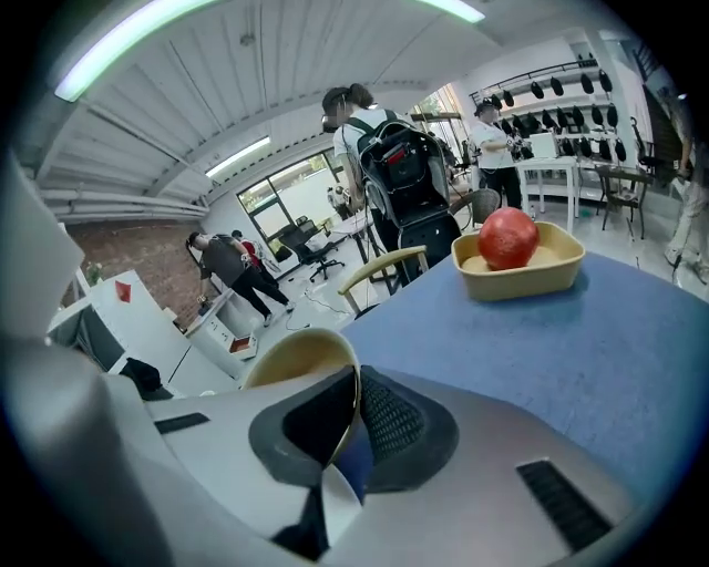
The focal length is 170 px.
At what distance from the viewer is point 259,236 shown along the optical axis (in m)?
3.90

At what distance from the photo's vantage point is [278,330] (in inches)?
81.54

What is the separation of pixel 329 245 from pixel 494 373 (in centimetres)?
288.7

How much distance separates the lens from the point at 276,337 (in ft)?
6.40

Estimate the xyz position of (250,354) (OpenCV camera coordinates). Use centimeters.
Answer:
(-131.2, 86.1, 175.9)

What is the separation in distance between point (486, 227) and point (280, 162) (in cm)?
508.8

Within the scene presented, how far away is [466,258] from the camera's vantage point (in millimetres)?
250

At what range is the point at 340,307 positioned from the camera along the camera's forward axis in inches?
74.58

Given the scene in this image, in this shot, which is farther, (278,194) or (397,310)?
(278,194)

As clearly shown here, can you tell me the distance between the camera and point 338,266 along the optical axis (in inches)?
118.76

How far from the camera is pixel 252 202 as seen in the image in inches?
142.74

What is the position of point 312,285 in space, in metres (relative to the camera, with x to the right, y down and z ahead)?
(-0.781, 0.010, 2.834)

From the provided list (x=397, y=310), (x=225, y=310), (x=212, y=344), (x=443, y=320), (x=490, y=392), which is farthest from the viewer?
(x=225, y=310)

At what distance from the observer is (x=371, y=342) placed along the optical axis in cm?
22.2

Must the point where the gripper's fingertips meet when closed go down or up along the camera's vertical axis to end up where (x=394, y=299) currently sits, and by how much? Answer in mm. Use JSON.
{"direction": "up", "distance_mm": 28}

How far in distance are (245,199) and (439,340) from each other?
499.7 cm

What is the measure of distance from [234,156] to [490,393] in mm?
3481

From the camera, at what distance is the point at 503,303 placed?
171mm

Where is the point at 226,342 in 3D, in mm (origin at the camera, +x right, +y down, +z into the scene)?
(-1604, 709, 1674)

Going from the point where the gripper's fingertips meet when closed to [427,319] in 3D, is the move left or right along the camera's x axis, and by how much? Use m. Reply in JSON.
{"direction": "right", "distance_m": 0.099}

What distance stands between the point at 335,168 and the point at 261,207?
7.546ft

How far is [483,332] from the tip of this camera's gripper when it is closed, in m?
0.16

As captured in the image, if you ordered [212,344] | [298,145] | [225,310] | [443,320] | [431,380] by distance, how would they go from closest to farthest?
[431,380] < [443,320] < [212,344] < [225,310] < [298,145]

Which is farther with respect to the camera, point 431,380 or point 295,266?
point 295,266

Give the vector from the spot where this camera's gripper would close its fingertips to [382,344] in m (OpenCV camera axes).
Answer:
(0.039, 0.026, 0.104)

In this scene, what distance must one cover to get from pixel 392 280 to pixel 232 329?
7.478 ft
